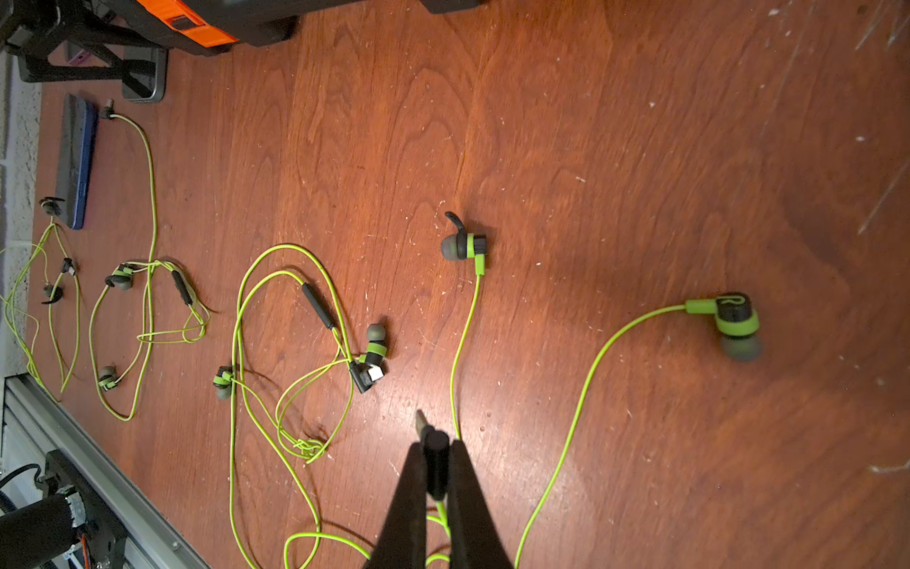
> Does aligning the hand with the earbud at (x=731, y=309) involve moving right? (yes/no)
Yes.
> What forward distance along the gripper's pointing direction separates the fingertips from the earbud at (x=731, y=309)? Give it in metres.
0.041 m.
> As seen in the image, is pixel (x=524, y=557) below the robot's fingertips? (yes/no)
Yes.
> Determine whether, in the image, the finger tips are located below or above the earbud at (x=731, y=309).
Below.
